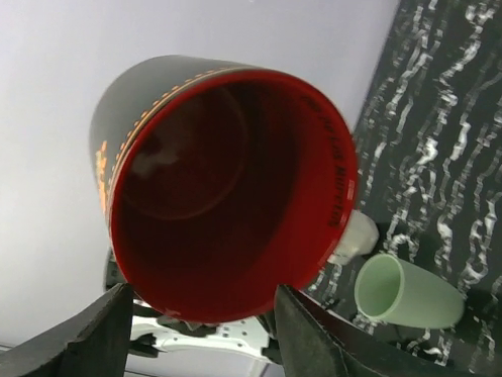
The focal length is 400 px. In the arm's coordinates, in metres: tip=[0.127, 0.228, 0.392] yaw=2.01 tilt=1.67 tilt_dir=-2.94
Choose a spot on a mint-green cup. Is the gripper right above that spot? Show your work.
Mint-green cup: pixel (406, 294)
Going straight down, the gripper lands: right of the picture
Offset right in the picture ≈ -0.096 m
Offset up in the picture ≈ 0.203 m
Picture right, in the arm's axes = (cos(yaw), sin(yaw)) = (cos(2.01), sin(2.01)) = (-0.425, 0.905)
Picture up, in the arm's axes = (-sin(yaw), cos(yaw)) = (-0.905, -0.425)
Move = offset right × picture right + offset up × picture up = -0.096 × (-0.425, 0.905) + 0.203 × (-0.905, -0.425) = (-0.143, -0.173) m
Target = tip + move = (0.127, 0.228) + (-0.143, -0.173) = (-0.016, 0.055) m
Distance to move = √((-0.143)² + (-0.173)²) = 0.224 m
Lined up (within 0.02 m)? 0.224 ≥ 0.02, so no
